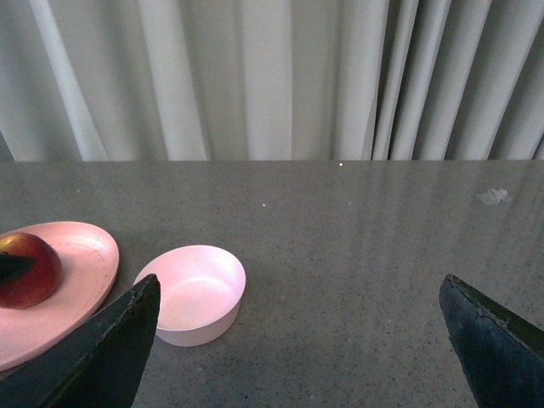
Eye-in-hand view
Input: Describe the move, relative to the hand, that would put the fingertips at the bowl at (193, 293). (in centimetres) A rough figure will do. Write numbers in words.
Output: ten centimetres left, twenty-two centimetres down, twenty-two centimetres forward
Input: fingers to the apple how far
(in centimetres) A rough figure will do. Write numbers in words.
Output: thirty-nine centimetres
